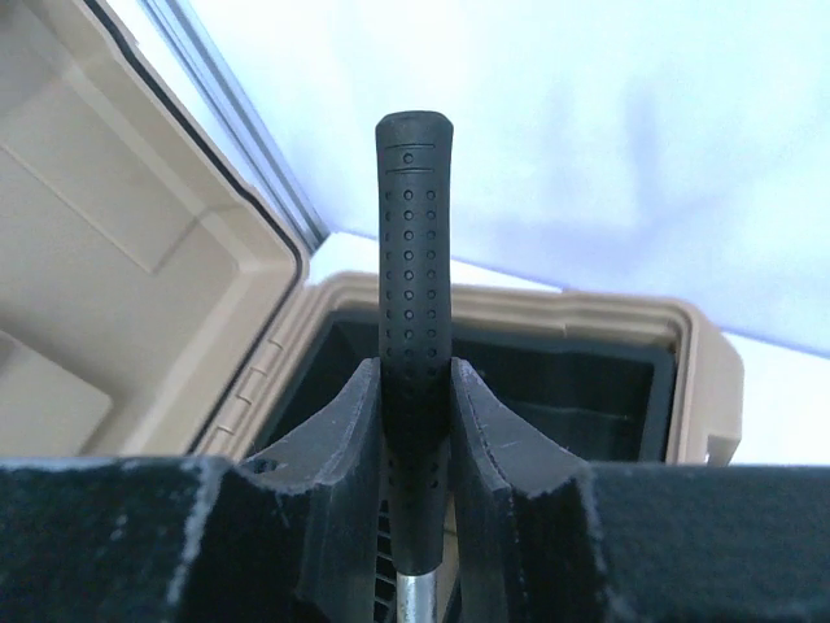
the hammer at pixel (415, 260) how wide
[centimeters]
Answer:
2 cm
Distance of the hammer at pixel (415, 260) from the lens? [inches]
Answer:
5 in
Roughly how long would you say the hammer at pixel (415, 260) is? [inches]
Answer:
5 in
